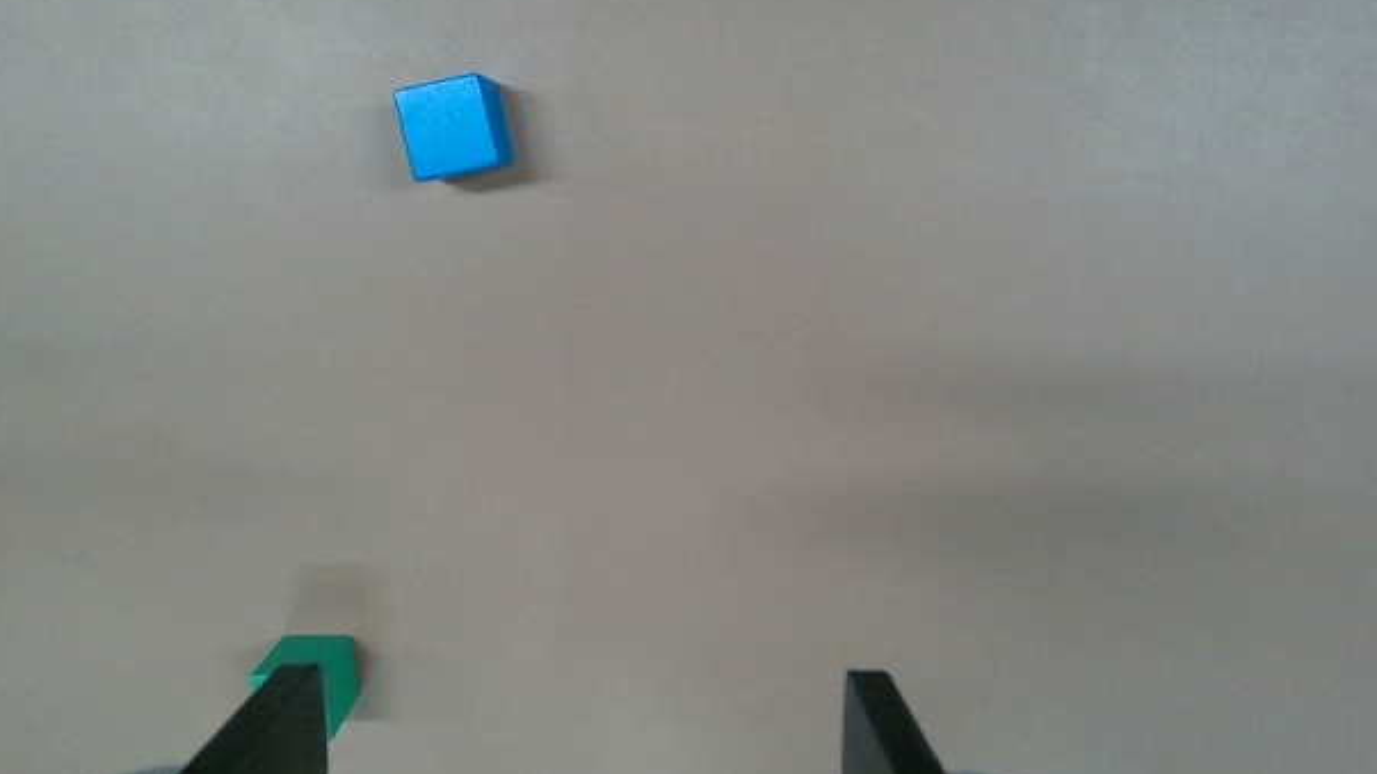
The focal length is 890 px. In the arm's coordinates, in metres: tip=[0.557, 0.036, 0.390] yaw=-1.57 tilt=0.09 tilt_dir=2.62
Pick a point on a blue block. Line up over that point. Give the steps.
Blue block: pixel (455, 129)
Going straight down, the gripper lands at: (656, 344)
Gap right in the picture ≈ -0.105 m
Gap up in the picture ≈ 0.128 m
Picture right, in the arm's axes = (cos(yaw), sin(yaw)) = (cos(-1.57), sin(-1.57)) = (0.001, -1.000)
Picture up, in the arm's axes = (-sin(yaw), cos(yaw)) = (1.000, 0.001)
Move = gap right * picture right + gap up * picture up = -0.105 * (0.001, -1.000) + 0.128 * (1.000, 0.001) = (0.128, 0.105) m
Target = tip + move = (0.557, 0.036) + (0.128, 0.105) = (0.685, 0.141) m
Distance to move = sqrt(0.128^2 + 0.105^2) = 0.166 m
Lined up to begin with (within 0.02 m)? 0.166 >= 0.02, so no
